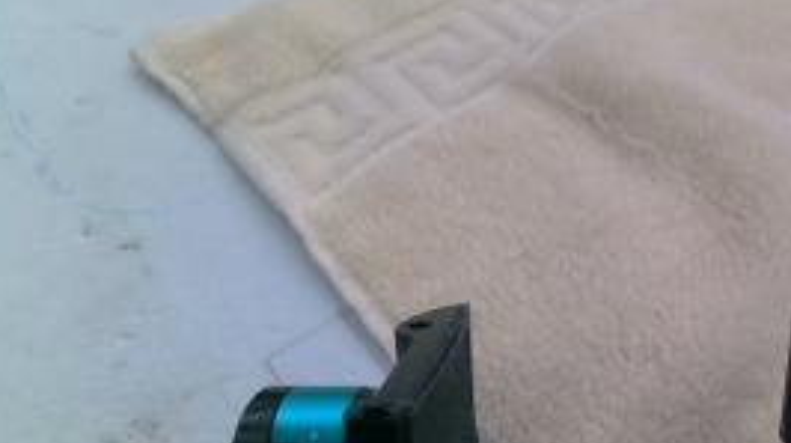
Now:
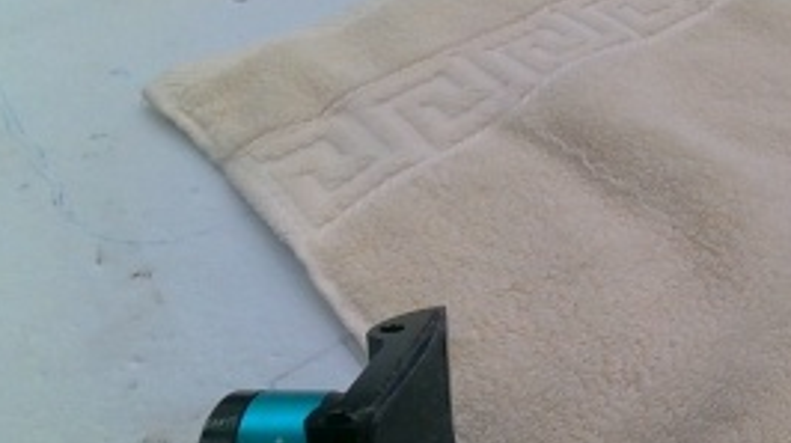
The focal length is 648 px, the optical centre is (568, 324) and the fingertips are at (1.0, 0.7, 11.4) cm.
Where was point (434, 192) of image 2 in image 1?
[438, 154]
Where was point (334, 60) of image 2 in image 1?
[330, 16]
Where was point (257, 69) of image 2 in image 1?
[248, 27]
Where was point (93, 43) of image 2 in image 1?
[77, 1]
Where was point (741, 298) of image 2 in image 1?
[769, 266]
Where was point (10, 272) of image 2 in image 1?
out of view
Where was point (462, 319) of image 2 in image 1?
[468, 291]
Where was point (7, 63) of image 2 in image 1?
out of view
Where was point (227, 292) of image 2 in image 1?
[219, 264]
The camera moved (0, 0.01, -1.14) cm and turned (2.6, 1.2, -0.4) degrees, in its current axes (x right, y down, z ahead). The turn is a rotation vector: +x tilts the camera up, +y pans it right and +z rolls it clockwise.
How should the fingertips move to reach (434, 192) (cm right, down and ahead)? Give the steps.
In image 1: (438, 154)
Lens distortion: small
Corrected for the turn = (438, 154) rotated by (-2.6, -1.2, 0.4) degrees = (426, 183)
Parallax in y = 183 - 192 = -9 px, too small to triangulate
Depth ~ 19.5 cm
Right of the camera = (x - centre x) * depth / focal length = (434 - 568) * 19.5 / 648 = -4.0 cm
Down from the camera = (y - centre y) * depth / focal length = (192 - 324) * 19.5 / 648 = -4.0 cm
From the fingertips = (right, down, depth) - fingertips = (-4.0, -4.0, 19.5) - (1.0, 0.7, 11.4) = (-5.0, -4.7, 8.1) cm
Between the fingers? no
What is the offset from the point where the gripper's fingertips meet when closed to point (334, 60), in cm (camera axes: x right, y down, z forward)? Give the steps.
In image 1: (330, 16)
Lens distortion: small
Corrected for the turn = (330, 16) rotated by (-2.6, -1.2, 0.4) degrees = (322, 47)
Parallax in y = 47 - 60 = -13 px
Pixels from centre = 47 - 324 = -277 px
Depth = (focal length * move down - pixels from centre * move ahead) / parallax = (648 * 0.01 - (-277) * (-1.14)) / (-13) = (6.48 - 315.78) / (-13) = -309.3 / (-13) = 23.8 cm
Right of the camera = (x - centre x) * depth / focal length = (334 - 568) * 23.8 / 648 = -8.6 cm
Down from the camera = (y - centre y) * depth / focal length = (60 - 324) * 23.8 / 648 = -9.7 cm
From the fingertips = (right, down, depth) - fingertips = (-8.6, -9.7, 23.8) - (1.0, 0.7, 11.4) = (-9.6, -10.4, 12.4) cm
Between the fingers? no
